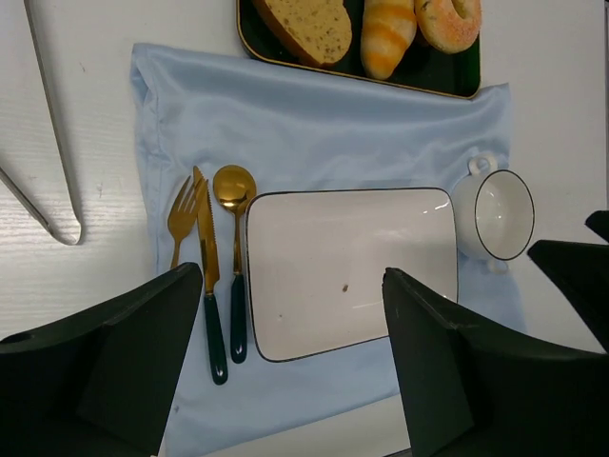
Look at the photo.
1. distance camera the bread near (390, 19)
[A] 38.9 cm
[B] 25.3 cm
[A]
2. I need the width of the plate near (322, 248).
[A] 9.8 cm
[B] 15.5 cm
[B]
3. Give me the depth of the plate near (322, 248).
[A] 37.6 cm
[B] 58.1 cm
[A]
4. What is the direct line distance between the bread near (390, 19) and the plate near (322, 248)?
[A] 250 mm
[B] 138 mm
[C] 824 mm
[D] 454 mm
[A]
